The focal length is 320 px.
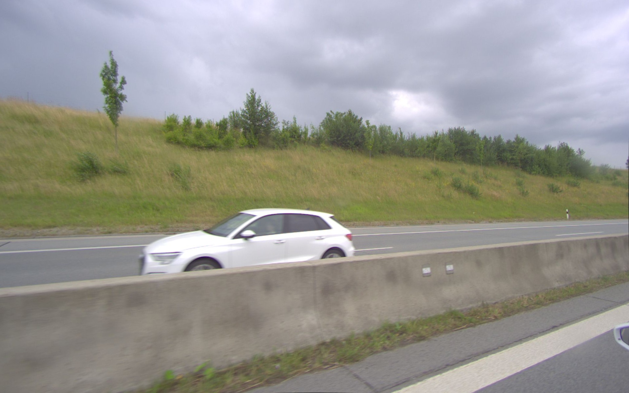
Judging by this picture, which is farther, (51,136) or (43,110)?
(43,110)

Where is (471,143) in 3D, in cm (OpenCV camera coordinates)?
(2514, -854, 5227)

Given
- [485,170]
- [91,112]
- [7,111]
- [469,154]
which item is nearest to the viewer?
[7,111]

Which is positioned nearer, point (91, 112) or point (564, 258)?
point (564, 258)

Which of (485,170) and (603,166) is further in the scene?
(603,166)

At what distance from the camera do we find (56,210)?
14774 mm

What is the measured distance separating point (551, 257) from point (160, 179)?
66.9ft

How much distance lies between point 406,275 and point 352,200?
821 inches

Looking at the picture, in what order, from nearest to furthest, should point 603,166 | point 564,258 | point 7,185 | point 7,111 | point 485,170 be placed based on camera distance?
point 564,258
point 7,185
point 7,111
point 485,170
point 603,166

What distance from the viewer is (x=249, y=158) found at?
2797 cm

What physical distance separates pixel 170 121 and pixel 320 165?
14.3 meters

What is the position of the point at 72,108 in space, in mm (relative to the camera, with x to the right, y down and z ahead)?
(-21274, -7542, 28100)

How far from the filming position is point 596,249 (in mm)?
7008

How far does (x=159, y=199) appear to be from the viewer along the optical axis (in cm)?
1792

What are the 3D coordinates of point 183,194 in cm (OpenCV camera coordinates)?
(-789, -25, 1914)

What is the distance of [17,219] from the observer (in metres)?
13.5

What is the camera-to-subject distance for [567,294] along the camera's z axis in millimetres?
5285

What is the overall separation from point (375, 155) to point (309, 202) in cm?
2058

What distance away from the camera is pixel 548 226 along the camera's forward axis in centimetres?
2091

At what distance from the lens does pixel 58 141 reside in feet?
71.0

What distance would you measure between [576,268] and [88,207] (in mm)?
18617

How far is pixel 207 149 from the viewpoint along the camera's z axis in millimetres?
28073

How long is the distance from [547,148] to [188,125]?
219 ft
